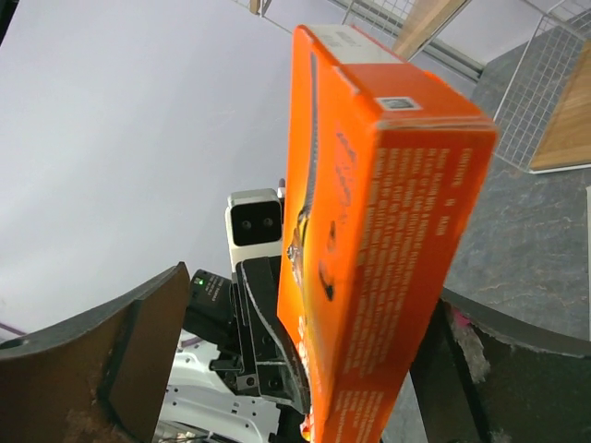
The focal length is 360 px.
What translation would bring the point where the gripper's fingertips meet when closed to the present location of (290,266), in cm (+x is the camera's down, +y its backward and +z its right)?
(0.3, -4.6, 0.0)

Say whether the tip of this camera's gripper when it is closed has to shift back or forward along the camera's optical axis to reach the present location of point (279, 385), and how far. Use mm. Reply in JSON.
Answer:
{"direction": "forward", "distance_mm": 95}

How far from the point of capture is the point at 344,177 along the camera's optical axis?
0.082 metres

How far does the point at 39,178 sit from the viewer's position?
77.5 cm

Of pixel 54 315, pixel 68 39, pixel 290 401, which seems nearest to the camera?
pixel 290 401

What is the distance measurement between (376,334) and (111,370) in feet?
0.220

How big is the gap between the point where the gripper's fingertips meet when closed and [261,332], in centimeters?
13.3

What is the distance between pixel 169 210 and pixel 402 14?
0.657m

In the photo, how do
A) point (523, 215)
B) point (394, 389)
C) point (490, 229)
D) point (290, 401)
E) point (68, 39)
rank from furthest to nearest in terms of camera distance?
point (68, 39) → point (490, 229) → point (523, 215) → point (290, 401) → point (394, 389)

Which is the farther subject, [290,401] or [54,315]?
[54,315]

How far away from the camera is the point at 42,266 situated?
798 millimetres

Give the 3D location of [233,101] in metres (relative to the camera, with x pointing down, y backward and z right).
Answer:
(-0.263, -0.789, -0.132)

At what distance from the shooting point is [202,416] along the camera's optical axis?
50.9cm

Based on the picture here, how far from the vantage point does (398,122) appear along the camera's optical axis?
0.207 feet

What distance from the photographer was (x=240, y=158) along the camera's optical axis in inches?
31.62

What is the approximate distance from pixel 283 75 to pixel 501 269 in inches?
22.97

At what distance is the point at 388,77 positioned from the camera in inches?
3.23

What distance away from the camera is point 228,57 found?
77.7 cm

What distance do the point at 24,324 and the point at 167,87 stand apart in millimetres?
624

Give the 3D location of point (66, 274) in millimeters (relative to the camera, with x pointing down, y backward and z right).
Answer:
(117, -804, -509)

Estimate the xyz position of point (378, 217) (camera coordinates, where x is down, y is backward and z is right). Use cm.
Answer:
(-0.1, -7.4, 1.7)

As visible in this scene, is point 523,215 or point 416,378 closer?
point 416,378

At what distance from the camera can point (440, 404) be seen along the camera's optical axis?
0.102 metres

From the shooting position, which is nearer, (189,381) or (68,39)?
(189,381)

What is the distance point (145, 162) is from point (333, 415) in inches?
30.44

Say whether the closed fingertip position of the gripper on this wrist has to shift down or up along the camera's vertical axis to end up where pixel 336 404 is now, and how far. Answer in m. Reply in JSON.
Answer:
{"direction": "down", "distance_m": 0.039}

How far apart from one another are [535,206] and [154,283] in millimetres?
483
